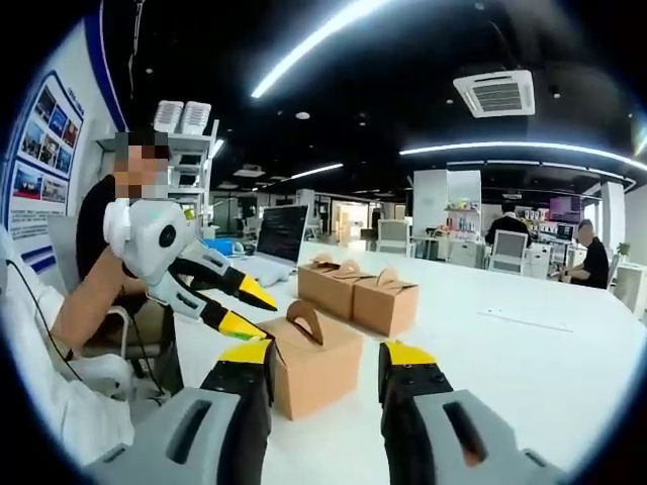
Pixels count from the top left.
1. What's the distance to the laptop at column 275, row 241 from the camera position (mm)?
919 millimeters
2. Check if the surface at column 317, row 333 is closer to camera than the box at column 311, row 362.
No
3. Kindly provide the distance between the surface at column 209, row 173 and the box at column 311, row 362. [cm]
215.6 centimeters
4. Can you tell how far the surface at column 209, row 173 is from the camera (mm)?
1808 millimeters
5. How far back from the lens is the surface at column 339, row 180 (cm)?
553.5 centimeters
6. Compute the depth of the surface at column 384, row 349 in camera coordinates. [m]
0.103 meters
